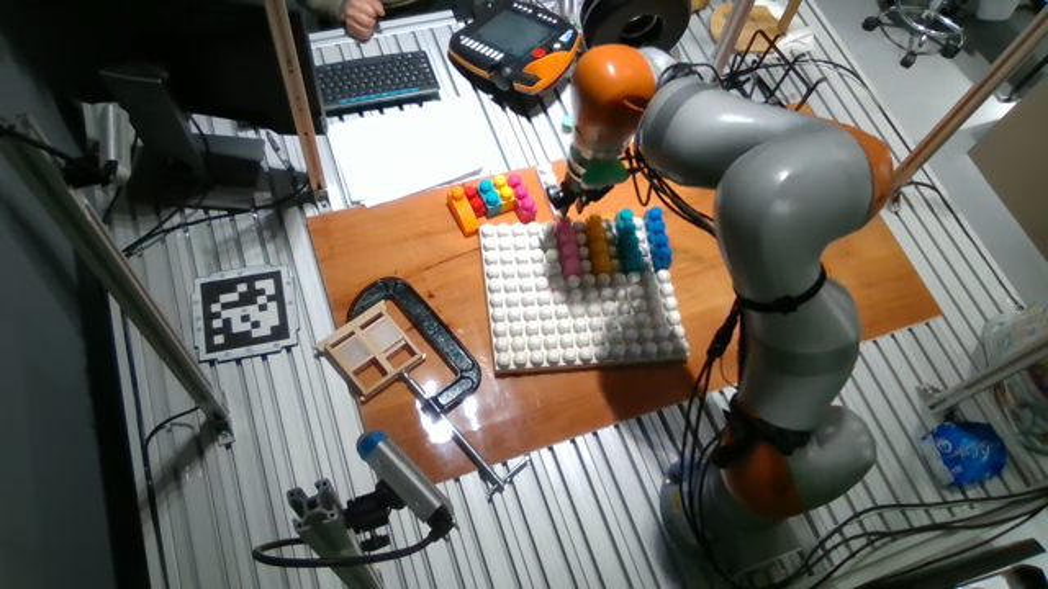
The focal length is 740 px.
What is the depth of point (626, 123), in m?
1.12
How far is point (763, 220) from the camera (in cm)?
78.7
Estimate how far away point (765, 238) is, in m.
0.80
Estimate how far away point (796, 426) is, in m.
0.91
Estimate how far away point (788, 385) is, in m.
0.90
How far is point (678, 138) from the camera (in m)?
0.94
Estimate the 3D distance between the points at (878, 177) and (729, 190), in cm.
16.1
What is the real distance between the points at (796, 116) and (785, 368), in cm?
30.4
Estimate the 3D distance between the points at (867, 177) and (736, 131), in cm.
17.3
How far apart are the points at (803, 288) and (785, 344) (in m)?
0.08
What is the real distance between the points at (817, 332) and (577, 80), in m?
0.51
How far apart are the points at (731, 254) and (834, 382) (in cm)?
21.4
